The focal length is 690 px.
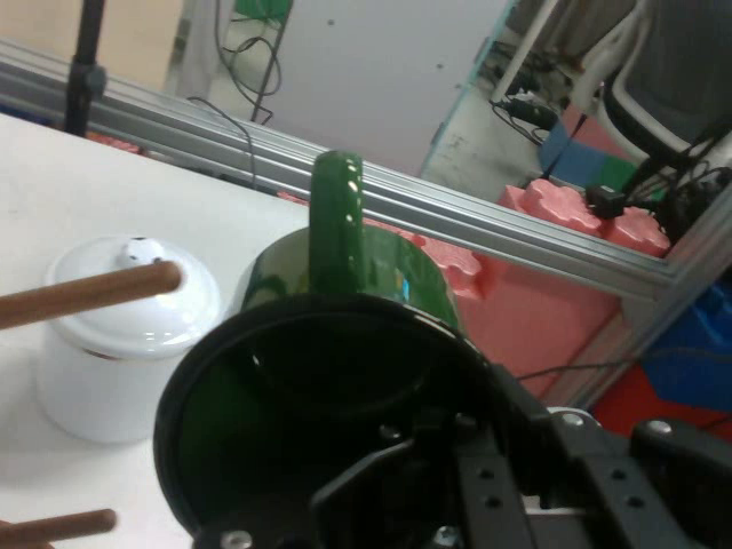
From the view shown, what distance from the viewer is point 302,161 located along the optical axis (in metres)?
1.011

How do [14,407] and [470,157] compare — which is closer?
[14,407]

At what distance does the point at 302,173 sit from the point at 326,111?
251 mm

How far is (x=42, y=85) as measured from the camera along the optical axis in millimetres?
925

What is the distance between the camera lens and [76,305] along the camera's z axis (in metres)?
0.197

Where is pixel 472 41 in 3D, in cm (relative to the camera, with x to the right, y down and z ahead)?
(17.7, -38.7, 115.9)

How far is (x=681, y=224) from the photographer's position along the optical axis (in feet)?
4.471

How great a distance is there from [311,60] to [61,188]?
600mm

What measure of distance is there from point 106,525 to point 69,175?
20.10 inches

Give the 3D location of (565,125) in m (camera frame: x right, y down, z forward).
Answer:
(0.867, -0.650, 3.038)

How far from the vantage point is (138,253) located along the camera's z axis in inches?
17.19

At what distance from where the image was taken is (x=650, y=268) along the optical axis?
1.214m

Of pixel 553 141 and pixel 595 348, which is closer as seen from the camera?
pixel 595 348

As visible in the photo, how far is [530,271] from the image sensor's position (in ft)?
4.187

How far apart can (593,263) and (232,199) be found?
681 millimetres

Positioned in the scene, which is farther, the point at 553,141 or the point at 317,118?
the point at 553,141

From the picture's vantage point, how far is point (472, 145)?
9.754 feet
